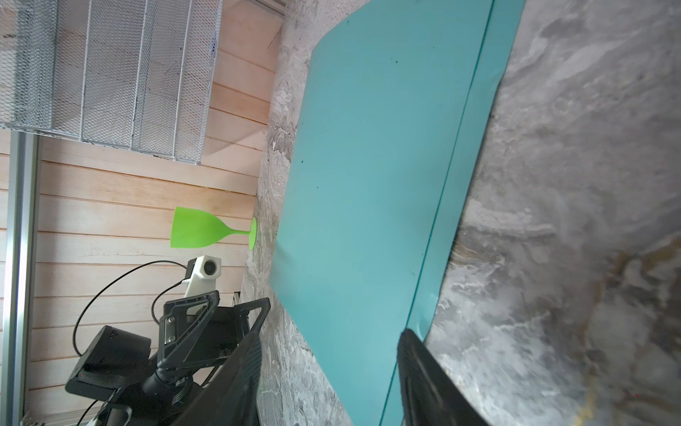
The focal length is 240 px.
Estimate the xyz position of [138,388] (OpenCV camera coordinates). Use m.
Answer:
(-0.249, 0.227, 0.321)

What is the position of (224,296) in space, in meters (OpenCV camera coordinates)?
(-0.288, 0.239, 0.696)

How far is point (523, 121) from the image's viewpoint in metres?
0.11

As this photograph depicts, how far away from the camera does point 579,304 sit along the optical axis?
85 millimetres

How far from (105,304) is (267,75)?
669 mm

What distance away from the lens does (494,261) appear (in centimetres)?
11.0

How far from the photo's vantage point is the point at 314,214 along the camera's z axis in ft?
0.91

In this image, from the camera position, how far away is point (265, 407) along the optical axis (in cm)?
35.8

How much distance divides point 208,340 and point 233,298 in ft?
1.40

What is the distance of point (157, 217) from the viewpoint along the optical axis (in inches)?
23.16

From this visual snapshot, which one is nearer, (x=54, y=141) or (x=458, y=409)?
(x=458, y=409)

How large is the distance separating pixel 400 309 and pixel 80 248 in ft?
2.32

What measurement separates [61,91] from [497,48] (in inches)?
26.94

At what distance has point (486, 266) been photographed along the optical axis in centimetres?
11.4

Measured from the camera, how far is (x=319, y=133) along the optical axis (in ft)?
0.94

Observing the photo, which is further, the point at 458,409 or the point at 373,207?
the point at 373,207

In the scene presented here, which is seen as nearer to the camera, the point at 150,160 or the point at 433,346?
the point at 433,346

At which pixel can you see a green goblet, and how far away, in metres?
(199, 233), 0.497 metres
